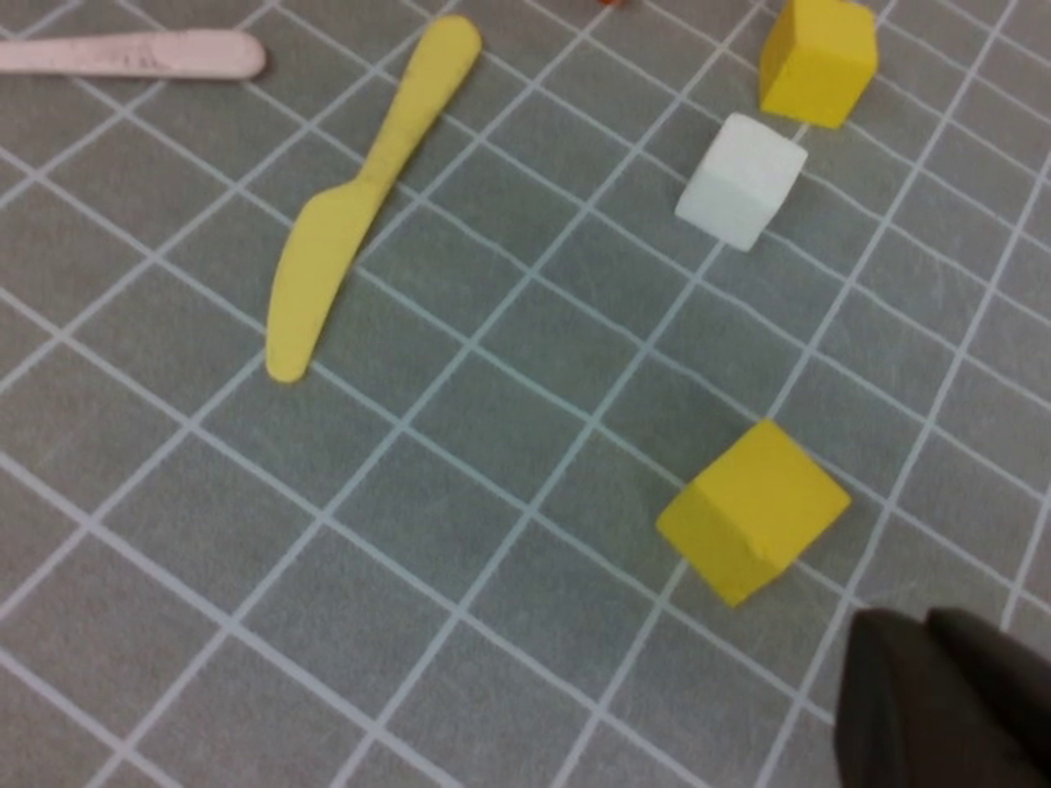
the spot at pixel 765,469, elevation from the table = 36 mm.
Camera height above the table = 272 mm.
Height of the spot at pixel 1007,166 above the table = 0 mm.
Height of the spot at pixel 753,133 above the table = 28 mm.
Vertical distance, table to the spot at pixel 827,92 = 17 mm.
